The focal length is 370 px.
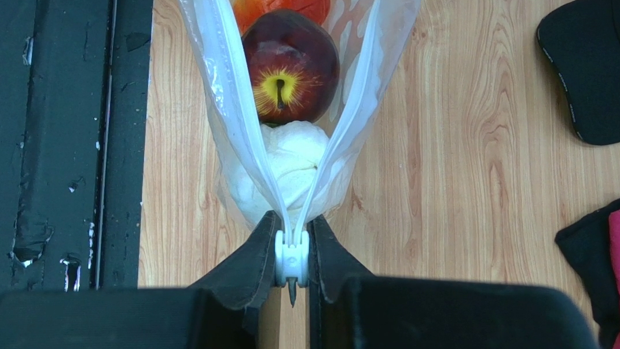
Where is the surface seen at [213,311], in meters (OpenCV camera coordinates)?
(-0.011, 0.015, 0.041)

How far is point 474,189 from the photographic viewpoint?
40.1 centimetres

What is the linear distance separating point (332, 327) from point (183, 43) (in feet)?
1.187

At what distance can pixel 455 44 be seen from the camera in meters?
0.415

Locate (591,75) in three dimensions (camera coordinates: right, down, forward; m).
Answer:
(0.295, -0.104, 0.405)

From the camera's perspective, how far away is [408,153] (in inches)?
15.35

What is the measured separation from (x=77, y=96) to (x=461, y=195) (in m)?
0.386

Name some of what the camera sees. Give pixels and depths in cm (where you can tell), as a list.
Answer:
- garlic bulb (294, 159)
- red-yellow fruit (263, 5): 19.2 cm
- black base rail (55, 127): 32.0 cm
- dark red apple (288, 62): 17.7 cm
- zipper slider (292, 262): 11.0 cm
- mouth open (293, 231)

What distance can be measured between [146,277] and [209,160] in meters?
0.119

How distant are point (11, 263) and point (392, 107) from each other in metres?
0.379

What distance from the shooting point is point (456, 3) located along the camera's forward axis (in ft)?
1.381

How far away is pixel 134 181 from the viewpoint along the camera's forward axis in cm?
34.1

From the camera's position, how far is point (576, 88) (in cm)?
40.2

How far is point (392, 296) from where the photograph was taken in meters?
0.034

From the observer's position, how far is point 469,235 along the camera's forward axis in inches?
15.51

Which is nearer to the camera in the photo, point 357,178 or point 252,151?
point 252,151

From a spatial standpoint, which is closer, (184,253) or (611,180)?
(184,253)

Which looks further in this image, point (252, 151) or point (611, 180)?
point (611, 180)
